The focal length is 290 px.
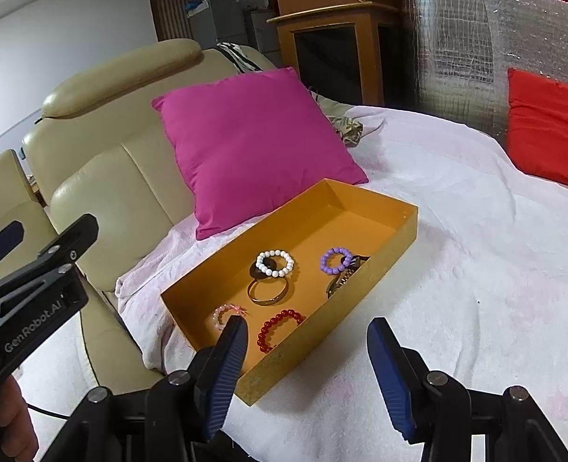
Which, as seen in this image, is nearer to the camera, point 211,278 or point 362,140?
point 211,278

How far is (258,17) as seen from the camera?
149.83 inches

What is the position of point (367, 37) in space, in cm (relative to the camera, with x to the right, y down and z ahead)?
(26.9, -66.3, 79.3)

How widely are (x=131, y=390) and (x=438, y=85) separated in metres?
1.307

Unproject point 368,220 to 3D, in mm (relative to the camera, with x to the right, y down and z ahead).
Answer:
(152, -19, 509)

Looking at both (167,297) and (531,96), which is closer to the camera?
(167,297)

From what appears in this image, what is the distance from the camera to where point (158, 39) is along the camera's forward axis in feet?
11.071

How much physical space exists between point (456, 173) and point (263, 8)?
16.296 ft

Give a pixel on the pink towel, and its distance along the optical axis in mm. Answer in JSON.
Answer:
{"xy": [488, 244], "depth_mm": 400}

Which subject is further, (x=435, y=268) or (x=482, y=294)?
(x=435, y=268)

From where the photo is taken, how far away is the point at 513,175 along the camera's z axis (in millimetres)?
537

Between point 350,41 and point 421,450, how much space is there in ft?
3.634

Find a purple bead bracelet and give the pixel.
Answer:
(335,259)

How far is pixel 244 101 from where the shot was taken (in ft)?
1.932

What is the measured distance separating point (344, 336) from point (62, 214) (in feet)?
2.130

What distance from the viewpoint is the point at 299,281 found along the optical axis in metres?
0.428

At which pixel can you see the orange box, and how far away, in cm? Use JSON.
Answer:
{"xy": [281, 369], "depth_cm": 30.5}

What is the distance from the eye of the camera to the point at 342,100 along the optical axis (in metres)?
1.031

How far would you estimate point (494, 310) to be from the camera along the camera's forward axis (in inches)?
12.15

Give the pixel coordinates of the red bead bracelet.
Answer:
[279, 330]

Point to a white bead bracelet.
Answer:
(275, 263)

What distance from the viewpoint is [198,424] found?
0.064 meters

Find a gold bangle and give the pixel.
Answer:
(267, 291)
